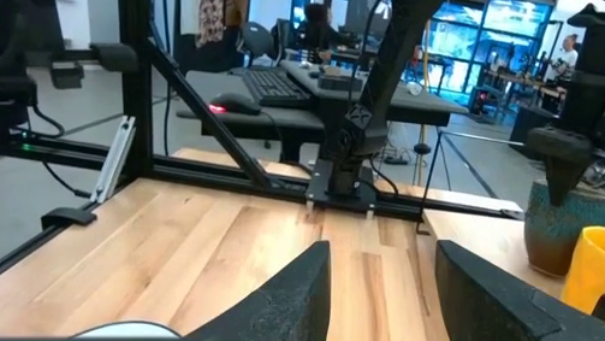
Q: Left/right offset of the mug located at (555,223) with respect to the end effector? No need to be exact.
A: Right: 10 inches.
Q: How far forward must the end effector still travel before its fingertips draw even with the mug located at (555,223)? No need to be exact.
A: 13 inches.
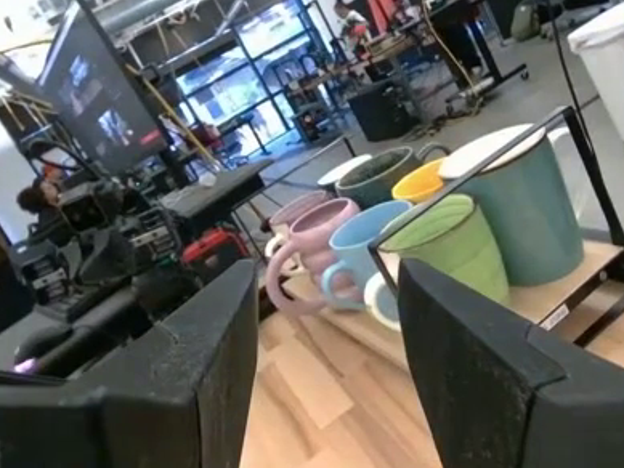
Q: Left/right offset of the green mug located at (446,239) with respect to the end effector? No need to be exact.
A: Right: 4 inches.
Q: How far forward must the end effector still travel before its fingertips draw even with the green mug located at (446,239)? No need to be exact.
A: 10 inches.
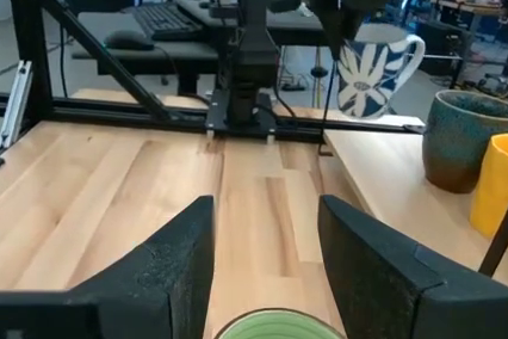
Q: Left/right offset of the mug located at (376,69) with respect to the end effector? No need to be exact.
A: Right: 6 inches.
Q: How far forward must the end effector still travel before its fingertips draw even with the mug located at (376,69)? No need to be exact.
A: 15 inches.
